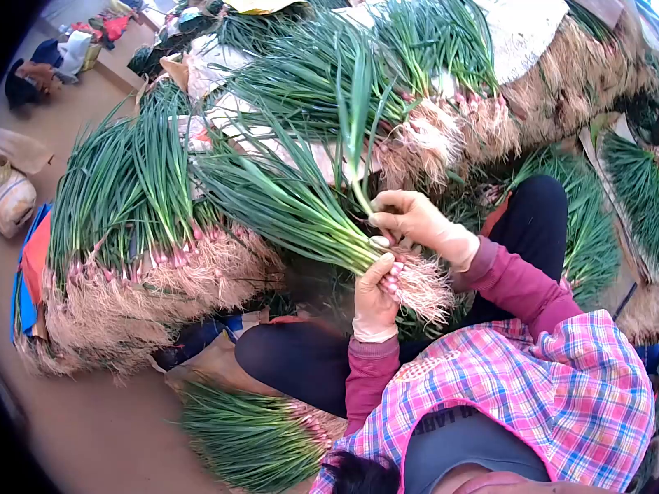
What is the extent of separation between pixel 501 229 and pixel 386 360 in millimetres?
342

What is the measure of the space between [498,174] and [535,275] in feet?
1.85

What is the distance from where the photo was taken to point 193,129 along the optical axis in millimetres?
591

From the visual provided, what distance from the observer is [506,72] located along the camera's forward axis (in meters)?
0.40

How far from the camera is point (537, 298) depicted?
283 millimetres

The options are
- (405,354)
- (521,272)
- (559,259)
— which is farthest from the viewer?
(405,354)

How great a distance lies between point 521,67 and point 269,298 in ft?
3.18

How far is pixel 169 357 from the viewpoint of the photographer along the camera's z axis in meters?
0.74

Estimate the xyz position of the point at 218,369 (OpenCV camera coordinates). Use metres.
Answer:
(-0.384, 0.413, 0.727)

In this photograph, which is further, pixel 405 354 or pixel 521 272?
pixel 405 354

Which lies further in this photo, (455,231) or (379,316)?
(379,316)

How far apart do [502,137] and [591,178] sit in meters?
0.52

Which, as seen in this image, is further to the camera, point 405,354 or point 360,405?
point 405,354

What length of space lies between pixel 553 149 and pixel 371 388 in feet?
3.00

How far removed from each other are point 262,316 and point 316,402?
1.260ft

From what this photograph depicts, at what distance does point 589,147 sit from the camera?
579mm

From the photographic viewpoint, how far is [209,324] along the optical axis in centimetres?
68.2

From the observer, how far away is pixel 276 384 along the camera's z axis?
393mm

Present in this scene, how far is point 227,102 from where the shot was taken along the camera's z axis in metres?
0.55

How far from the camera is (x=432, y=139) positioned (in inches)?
14.38

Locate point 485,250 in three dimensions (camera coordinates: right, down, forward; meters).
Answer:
(0.219, 0.006, 0.308)

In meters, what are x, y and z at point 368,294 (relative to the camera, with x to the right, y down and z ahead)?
(0.055, 0.067, 0.353)

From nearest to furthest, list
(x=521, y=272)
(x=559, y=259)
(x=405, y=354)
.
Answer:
1. (x=521, y=272)
2. (x=559, y=259)
3. (x=405, y=354)
